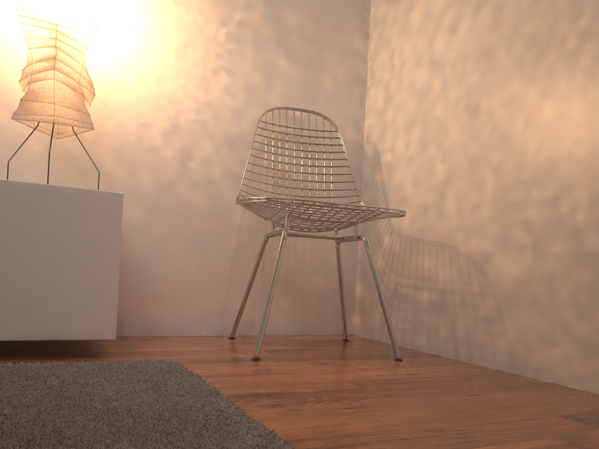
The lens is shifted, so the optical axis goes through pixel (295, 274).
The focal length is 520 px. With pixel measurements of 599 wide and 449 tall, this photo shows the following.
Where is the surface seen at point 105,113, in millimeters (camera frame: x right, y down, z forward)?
(-651, -554, 1769)

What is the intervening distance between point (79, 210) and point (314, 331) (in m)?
1.12

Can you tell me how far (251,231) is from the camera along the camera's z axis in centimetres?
201

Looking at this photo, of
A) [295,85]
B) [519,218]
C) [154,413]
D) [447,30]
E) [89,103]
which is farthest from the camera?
[295,85]

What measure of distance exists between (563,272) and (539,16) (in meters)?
0.73

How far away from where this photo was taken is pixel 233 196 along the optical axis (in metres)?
1.98

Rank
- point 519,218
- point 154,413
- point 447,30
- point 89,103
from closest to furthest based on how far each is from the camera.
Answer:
1. point 154,413
2. point 519,218
3. point 89,103
4. point 447,30

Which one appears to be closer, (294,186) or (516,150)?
(516,150)

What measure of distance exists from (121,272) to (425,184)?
112cm

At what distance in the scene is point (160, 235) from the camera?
1.86m

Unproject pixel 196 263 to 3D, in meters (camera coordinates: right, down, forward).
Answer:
(-0.37, -0.04, 1.92)

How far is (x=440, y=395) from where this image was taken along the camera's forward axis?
1141 millimetres

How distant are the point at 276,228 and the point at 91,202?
2.80 feet

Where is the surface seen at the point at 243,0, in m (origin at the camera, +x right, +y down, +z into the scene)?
(-0.20, -1.05, 1.98)

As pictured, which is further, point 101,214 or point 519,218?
point 519,218

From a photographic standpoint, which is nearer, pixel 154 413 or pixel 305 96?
pixel 154 413

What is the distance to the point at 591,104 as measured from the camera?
1.30 metres

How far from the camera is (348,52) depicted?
219 cm

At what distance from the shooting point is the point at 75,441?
0.66 m

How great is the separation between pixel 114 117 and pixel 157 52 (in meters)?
0.29

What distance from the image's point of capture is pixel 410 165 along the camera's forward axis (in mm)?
1936

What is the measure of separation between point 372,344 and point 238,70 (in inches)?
45.8

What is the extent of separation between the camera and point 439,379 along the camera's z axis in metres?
1.32
